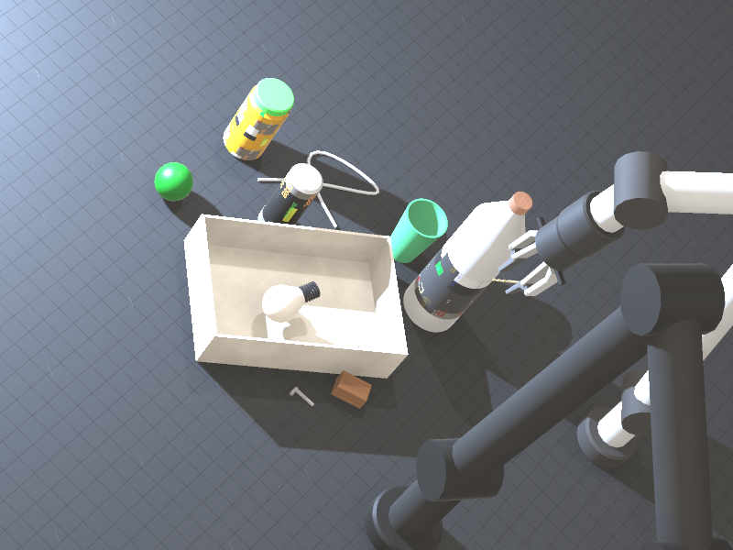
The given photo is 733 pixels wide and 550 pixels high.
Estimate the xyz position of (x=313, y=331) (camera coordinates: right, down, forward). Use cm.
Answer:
(-7.7, 8.3, 334.4)

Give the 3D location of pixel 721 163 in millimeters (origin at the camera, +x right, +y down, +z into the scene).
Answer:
(603, -189, 3877)

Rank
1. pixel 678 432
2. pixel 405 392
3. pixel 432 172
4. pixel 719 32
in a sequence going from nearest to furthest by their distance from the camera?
pixel 678 432
pixel 405 392
pixel 432 172
pixel 719 32

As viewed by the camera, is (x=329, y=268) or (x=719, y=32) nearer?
(x=329, y=268)

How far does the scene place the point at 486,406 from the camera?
11.183 feet

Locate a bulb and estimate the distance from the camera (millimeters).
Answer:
(288, 301), 3267 millimeters

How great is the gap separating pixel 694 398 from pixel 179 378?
882 millimetres

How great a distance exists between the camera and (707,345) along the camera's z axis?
3.178m

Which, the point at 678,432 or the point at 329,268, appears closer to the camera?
the point at 678,432

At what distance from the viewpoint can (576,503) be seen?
3.387 metres

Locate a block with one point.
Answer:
(351, 390)

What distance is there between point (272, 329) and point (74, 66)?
503 millimetres

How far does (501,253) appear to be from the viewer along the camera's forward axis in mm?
3258

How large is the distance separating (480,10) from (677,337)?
1.333 meters

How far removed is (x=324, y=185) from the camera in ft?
11.452

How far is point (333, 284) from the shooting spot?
133.97 inches

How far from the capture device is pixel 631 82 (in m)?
3.886

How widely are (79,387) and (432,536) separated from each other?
53.7 centimetres

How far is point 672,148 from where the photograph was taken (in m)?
3.847
